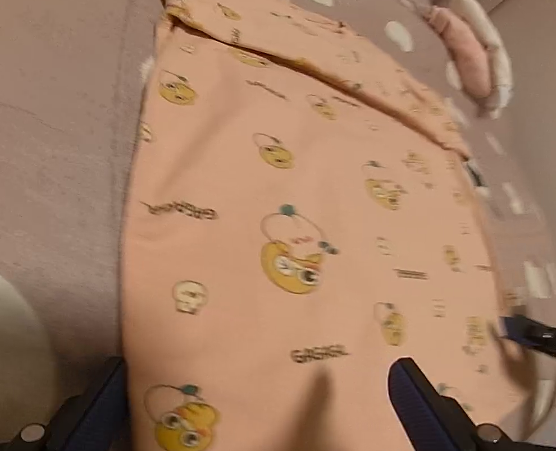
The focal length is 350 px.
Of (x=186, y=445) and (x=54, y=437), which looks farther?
(x=186, y=445)

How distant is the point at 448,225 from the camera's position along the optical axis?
27.7cm

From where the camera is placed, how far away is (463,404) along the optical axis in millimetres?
178

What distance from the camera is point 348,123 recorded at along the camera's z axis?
0.837 ft

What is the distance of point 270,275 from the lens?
14.3cm

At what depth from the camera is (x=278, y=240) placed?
0.509 ft

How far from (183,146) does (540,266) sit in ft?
1.920

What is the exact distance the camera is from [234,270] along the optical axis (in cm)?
13.4

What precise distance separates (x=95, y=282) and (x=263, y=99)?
0.151 m

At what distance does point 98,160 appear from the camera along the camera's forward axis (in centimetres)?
12.6

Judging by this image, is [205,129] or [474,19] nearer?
[205,129]

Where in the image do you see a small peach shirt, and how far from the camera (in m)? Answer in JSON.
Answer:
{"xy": [299, 215], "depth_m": 0.171}

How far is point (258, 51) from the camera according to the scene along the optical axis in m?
0.238

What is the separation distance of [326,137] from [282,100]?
0.039 metres

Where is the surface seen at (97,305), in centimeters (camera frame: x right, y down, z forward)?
(-6.0, 2.5, 10.0)

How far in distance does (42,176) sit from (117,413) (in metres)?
0.091

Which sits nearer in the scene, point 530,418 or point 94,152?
point 94,152

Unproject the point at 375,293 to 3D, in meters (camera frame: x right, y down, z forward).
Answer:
(0.052, 0.035, 0.175)
